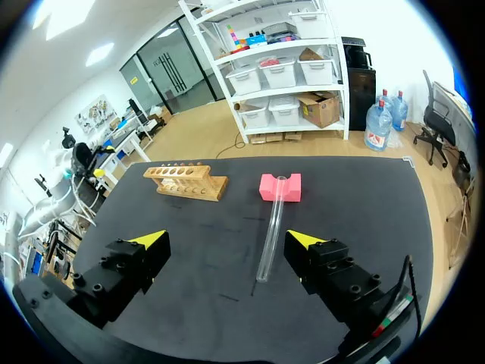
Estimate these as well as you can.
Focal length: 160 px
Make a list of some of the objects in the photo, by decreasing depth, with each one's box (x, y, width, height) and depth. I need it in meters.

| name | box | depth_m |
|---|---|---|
| white plastic storage bin | [239, 98, 31, 30] | 1.547 |
| white metal shelf | [244, 115, 101, 20] | 1.403 |
| white plastic storage bin | [269, 96, 30, 30] | 1.350 |
| white plastic storage bin | [226, 64, 35, 31] | 1.253 |
| brown cardboard box | [296, 92, 44, 36] | 1.172 |
| white metal shelf | [230, 74, 114, 28] | 1.119 |
| white plastic storage bin | [258, 57, 38, 32] | 1.102 |
| white plastic storage bin | [298, 60, 39, 25] | 0.954 |
| wooden test tube rack | [143, 163, 86, 39] | 0.437 |
| pink foam block | [259, 174, 42, 28] | 0.280 |
| clear glass test tube | [256, 176, 30, 107] | 0.232 |

